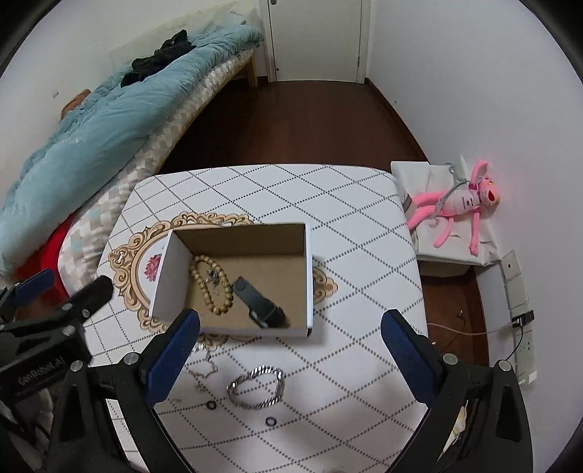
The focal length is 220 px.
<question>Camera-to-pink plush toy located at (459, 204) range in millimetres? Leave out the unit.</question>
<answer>584</answer>
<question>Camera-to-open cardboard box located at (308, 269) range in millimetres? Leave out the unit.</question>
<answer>230</answer>
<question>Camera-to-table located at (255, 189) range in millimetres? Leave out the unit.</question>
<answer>389</answer>
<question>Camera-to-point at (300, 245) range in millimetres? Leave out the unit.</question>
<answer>298</answer>
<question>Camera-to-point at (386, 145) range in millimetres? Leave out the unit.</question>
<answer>1160</answer>
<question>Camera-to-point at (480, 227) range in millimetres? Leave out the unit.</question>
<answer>556</answer>
